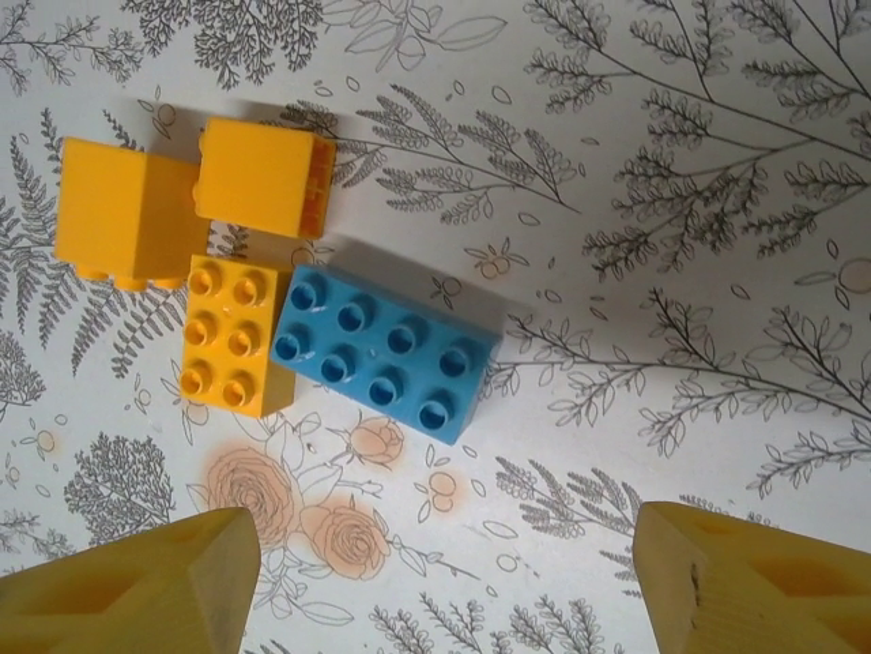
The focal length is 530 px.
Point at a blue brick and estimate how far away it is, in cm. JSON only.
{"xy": [384, 354], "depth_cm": 15.3}
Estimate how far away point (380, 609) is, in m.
0.185
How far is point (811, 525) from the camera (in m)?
0.145
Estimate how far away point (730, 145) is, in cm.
14.0
